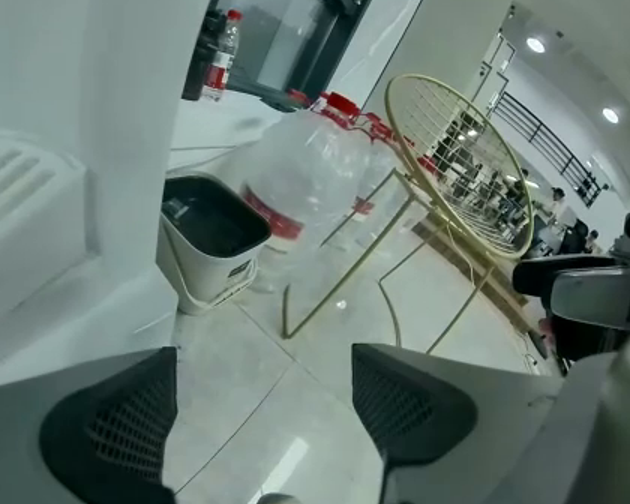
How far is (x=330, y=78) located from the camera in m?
1.144

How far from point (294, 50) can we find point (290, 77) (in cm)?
17.3

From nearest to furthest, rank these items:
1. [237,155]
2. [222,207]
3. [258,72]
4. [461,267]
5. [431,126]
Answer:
1. [222,207]
2. [237,155]
3. [258,72]
4. [431,126]
5. [461,267]

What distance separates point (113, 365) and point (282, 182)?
457mm

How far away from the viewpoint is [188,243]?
0.328m

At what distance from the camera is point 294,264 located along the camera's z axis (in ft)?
2.028

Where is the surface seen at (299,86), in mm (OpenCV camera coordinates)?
(-56, -1014, 1202)

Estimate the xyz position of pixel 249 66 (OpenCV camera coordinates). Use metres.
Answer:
(-0.277, -0.910, 0.880)

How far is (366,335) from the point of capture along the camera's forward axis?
74.4cm

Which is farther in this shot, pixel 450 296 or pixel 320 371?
pixel 450 296

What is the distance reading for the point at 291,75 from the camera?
1.176 meters

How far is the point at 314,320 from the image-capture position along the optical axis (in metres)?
0.673

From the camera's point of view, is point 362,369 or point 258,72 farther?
point 258,72

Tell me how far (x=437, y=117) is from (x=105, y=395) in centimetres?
140.2

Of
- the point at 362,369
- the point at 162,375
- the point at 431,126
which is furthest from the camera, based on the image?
the point at 431,126

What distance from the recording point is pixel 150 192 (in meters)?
0.064

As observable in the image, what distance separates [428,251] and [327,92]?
135.6cm

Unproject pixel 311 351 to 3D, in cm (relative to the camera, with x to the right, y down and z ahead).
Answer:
(-0.3, 26.6, 58.7)

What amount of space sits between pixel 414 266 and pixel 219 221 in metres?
1.228

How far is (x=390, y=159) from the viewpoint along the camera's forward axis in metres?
0.796

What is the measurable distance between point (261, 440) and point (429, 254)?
1725 millimetres

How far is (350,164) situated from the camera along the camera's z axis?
1.459 ft

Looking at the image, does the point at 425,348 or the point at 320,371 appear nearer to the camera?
the point at 320,371
